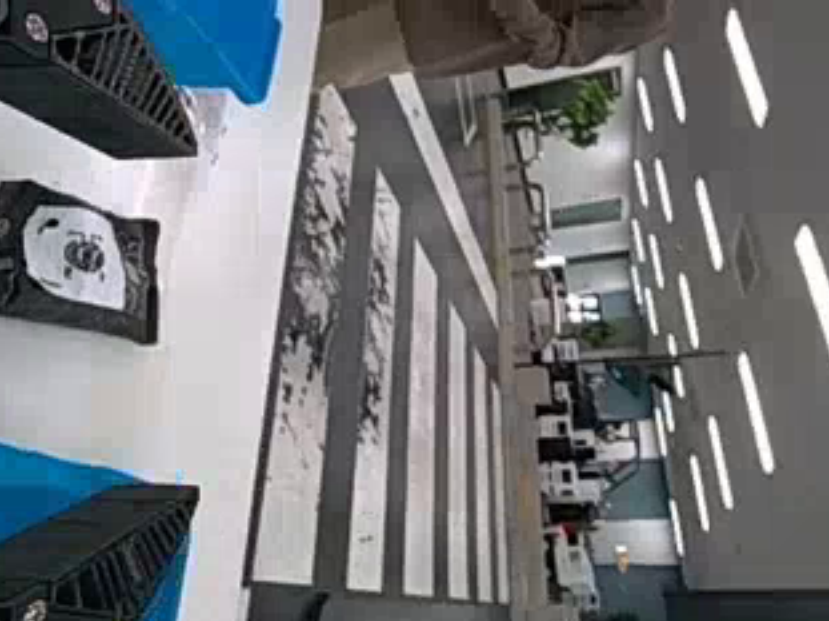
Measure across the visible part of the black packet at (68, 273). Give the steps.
True span ≈ 7.1 cm
Edge pixels: (58, 324), (82, 204)
Span in the image = √((82 − 58)² + (324 − 204)²) = 122 px
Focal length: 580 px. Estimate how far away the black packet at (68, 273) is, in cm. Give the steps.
Distance from the camera = focal length × true span / span in the image = 580 × 7.1 / 122 = 33.8 cm
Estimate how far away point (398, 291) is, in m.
3.59
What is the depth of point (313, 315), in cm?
244.8
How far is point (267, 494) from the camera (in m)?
1.95
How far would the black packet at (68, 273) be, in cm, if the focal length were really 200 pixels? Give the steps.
Distance from the camera = focal length × true span / span in the image = 200 × 7.1 / 122 = 11.6 cm
